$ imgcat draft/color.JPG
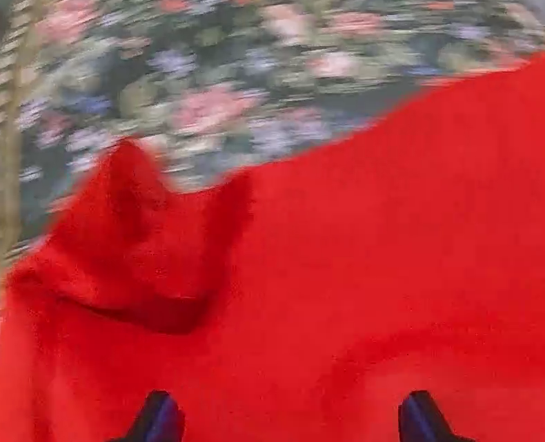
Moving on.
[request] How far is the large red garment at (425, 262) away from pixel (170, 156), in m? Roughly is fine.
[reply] roughly 0.19 m
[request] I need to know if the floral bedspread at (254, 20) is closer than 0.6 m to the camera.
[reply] yes
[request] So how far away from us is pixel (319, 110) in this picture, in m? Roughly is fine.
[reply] roughly 0.25 m
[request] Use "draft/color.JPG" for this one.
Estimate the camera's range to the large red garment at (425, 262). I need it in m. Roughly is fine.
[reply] roughly 0.16 m
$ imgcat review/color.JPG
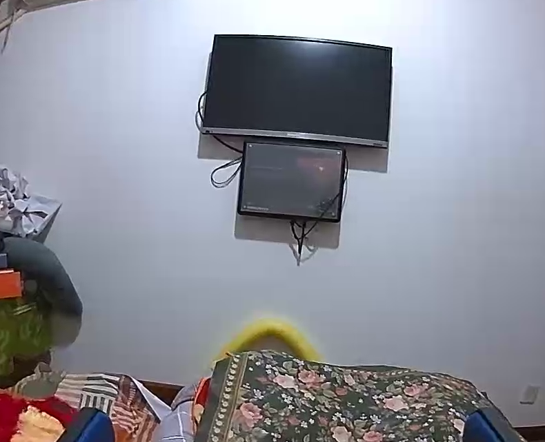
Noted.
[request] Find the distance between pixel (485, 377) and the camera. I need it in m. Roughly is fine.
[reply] roughly 1.61 m
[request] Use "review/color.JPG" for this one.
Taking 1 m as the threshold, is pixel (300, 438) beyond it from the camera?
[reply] no
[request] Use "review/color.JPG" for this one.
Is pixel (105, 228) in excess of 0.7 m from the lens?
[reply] yes
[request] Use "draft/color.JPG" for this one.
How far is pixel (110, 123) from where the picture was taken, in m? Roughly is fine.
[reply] roughly 0.29 m
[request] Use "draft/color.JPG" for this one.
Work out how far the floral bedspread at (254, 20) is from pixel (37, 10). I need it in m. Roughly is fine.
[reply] roughly 0.19 m
